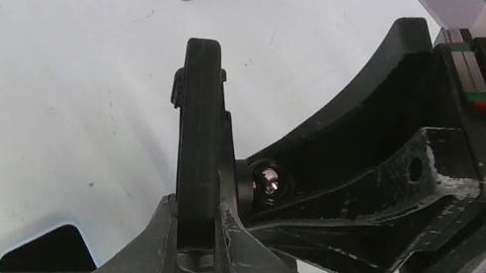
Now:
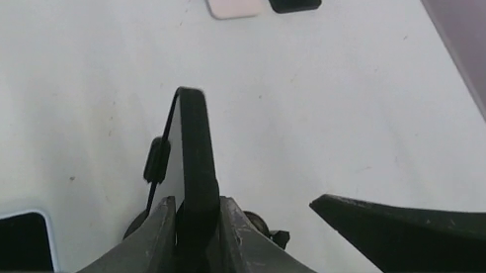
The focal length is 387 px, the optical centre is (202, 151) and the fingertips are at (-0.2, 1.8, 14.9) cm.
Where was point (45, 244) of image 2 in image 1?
[84, 250]
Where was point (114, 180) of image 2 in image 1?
[131, 176]
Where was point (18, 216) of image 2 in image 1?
[50, 232]
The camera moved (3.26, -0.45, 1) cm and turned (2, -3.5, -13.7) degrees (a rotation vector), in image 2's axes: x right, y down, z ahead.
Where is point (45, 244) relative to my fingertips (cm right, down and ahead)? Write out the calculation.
In image 1: (84, 250)
Lens distortion: small
Corrected for the turn = (84, 250) rotated by (-2, 3.5, 13.7) degrees = (87, 235)
Shift in x = 87 − 45 = 42 px
Pixels from centre = 87 − 202 = -115 px
Depth = (focal length × move right − pixels from centre × move ahead) / shift = (387 × 3.26 − (-115) × 1) / 42 = (1261.62 − (-115)) / 42 = 1376.62 / 42 = 32.8 cm
Right of the camera = (x − centre x) × depth / focal length = (45 − 202) × 32.8 / 387 = -13.3 cm
Down from the camera = (y − centre y) × depth / focal length = (244 − 151) × 32.8 / 387 = 7.9 cm
Offset = (right, down, depth) − fingertips = (-13.3, 7.9, 32.8) − (-0.2, 1.8, 14.9) = (-13.1, 6.1, 17.9) cm
Between the fingers? no
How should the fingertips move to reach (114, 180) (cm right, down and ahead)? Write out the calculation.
In image 1: (131, 176)
Lens distortion: small
Corrected for the turn = (131, 176) rotated by (-2, 3.5, 13.7) degrees = (149, 175)
Shift in x = 149 − 114 = 35 px
Pixels from centre = 149 − 202 = -53 px
Depth = (focal length × move right − pixels from centre × move ahead) / shift = (387 × 3.26 − (-53) × 1) / 35 = (1261.62 − (-53)) / 35 = 1314.62 / 35 = 37.6 cm
Right of the camera = (x − centre x) × depth / focal length = (114 − 202) × 37.6 / 387 = -8.5 cm
Down from the camera = (y − centre y) × depth / focal length = (180 − 151) × 37.6 / 387 = 2.8 cm
Offset = (right, down, depth) − fingertips = (-8.5, 2.8, 37.6) − (-0.2, 1.8, 14.9) = (-8.3, 1.0, 22.7) cm
Between the fingers? no
